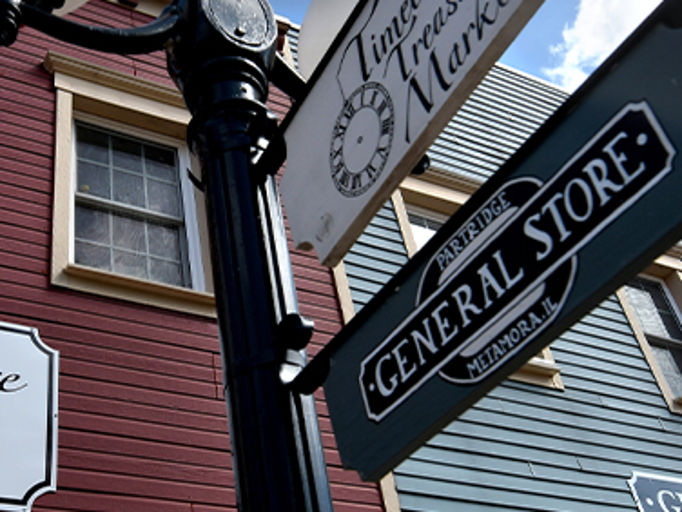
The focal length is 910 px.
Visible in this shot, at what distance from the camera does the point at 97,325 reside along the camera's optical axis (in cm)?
490

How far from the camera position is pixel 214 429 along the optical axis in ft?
16.2

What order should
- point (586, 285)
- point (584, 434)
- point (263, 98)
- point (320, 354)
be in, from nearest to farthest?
point (586, 285), point (320, 354), point (263, 98), point (584, 434)

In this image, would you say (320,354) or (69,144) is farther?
(69,144)

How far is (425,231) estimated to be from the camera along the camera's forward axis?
7.98 meters

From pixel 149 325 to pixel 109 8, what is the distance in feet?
10.6

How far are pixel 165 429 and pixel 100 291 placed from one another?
88 cm

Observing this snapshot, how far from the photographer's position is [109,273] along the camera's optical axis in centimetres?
503

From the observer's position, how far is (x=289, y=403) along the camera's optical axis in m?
1.72

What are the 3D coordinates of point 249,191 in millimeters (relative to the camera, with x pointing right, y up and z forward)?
(-205, 143, 2013)

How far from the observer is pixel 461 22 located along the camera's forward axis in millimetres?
1685

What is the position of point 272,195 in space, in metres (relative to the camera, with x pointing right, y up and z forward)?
(-0.16, 0.14, 2.09)

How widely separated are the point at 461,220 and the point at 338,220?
29cm

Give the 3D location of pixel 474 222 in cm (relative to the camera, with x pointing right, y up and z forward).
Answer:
(24, 6, 169)

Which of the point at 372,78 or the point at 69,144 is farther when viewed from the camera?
the point at 69,144

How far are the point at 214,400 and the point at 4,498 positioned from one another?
4.49 feet

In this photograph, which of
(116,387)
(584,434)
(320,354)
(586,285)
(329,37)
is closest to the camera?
(586,285)

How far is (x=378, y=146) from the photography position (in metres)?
1.83

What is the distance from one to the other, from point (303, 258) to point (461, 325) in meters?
4.78

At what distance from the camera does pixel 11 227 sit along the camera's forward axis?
5.06 metres

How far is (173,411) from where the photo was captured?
4.85m

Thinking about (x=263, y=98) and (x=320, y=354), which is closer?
(x=320, y=354)

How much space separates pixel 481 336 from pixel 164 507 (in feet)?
10.7
